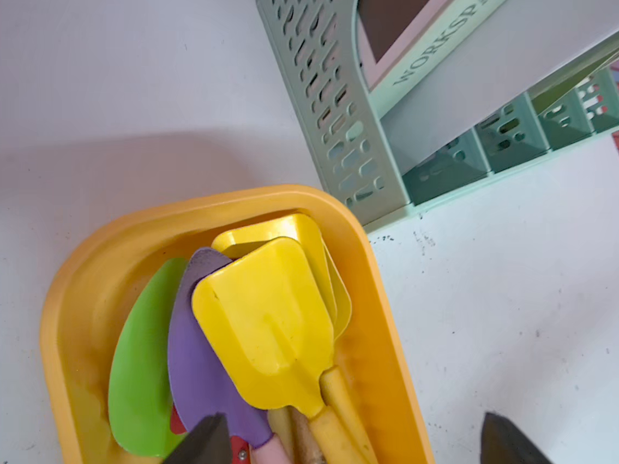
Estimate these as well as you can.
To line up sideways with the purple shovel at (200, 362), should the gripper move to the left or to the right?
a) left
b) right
a
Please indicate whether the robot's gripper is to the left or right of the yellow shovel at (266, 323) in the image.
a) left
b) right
b
